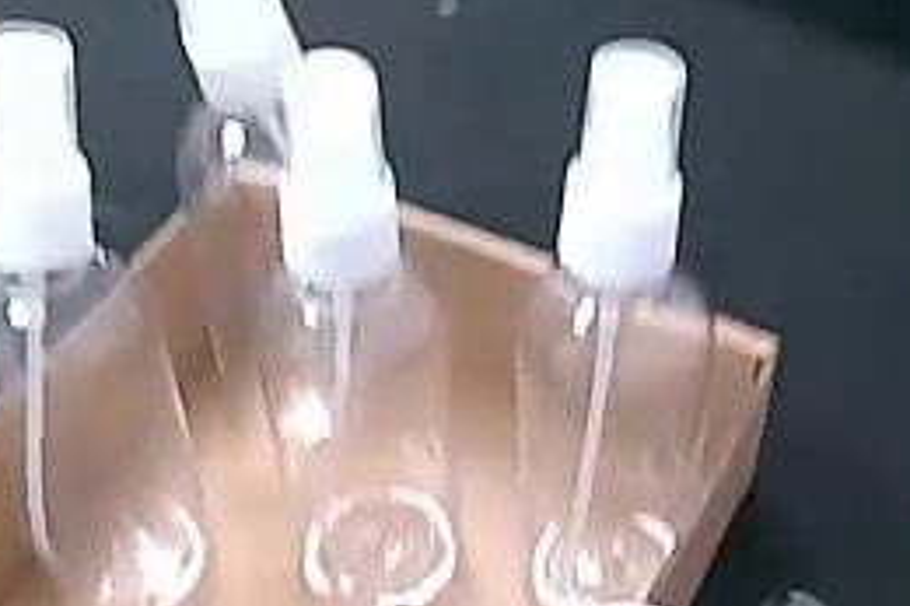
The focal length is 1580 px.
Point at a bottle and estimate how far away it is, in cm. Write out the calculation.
Pixel: (614, 338)
Edges: (523, 329), (712, 329)
Apparent size = 712 − 523 = 189 px
Physical size ≈ 4.0 cm
Distance from the camera = focal length × physical size / apparent size = 1580 × 4.0 / 189 = 33.4 cm
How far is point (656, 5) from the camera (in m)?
0.53
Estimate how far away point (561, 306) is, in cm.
31.0
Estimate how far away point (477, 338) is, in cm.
40.6
